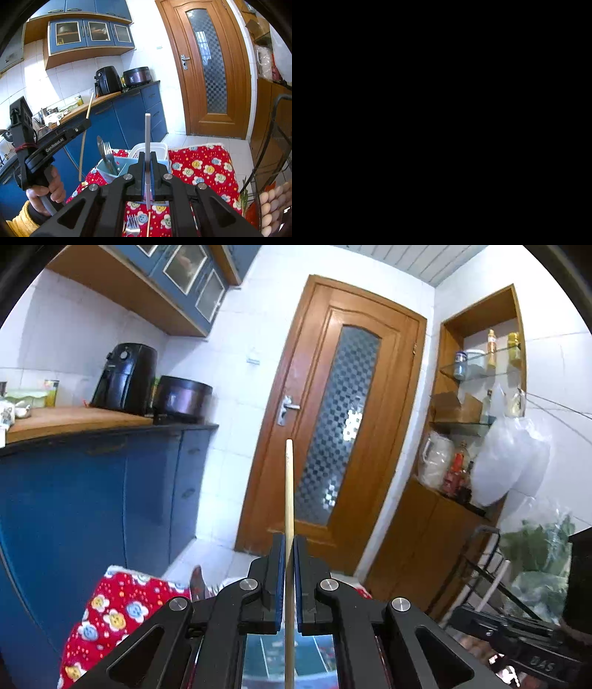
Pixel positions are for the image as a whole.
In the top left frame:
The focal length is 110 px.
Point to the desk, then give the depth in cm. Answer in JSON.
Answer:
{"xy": [200, 163], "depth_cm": 34.9}

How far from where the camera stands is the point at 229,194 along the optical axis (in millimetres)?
206

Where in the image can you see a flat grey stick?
(147,138)

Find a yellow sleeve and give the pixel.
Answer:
(19, 220)

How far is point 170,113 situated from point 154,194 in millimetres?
1494

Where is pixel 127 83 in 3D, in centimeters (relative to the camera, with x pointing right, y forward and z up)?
(-22.6, 122.8, 51.3)

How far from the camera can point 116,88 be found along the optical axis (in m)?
1.03

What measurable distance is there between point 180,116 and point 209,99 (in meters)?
0.45

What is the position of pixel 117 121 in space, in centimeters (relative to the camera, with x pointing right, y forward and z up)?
(-23.5, 87.7, 4.0)

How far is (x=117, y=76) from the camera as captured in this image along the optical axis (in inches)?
40.48

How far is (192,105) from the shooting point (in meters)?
1.27

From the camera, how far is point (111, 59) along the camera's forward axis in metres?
1.30

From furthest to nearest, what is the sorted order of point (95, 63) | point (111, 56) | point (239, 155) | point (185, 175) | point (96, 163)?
1. point (111, 56)
2. point (95, 63)
3. point (239, 155)
4. point (96, 163)
5. point (185, 175)

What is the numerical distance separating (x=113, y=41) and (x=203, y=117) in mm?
1405

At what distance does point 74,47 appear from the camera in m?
0.62

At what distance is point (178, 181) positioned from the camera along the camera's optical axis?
7.2 centimetres

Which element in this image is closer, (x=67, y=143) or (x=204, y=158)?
(x=204, y=158)

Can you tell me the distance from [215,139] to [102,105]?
4.387 ft

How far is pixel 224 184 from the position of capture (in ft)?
0.78

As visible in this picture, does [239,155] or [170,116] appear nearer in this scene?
[239,155]
